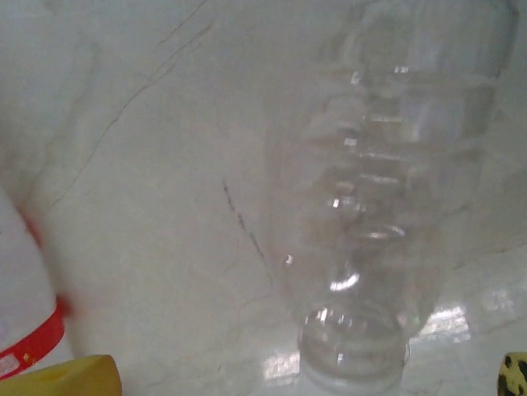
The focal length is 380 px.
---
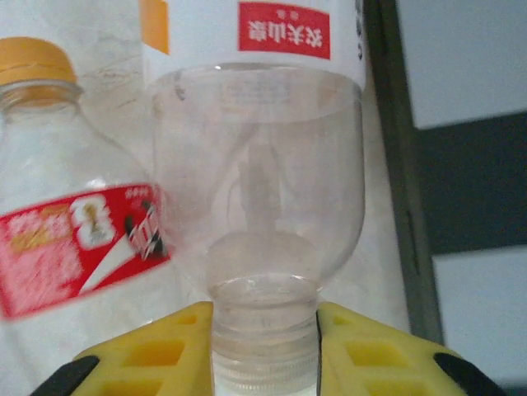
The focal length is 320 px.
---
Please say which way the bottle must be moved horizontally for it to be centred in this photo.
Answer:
right
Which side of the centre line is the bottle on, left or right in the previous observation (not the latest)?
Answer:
right
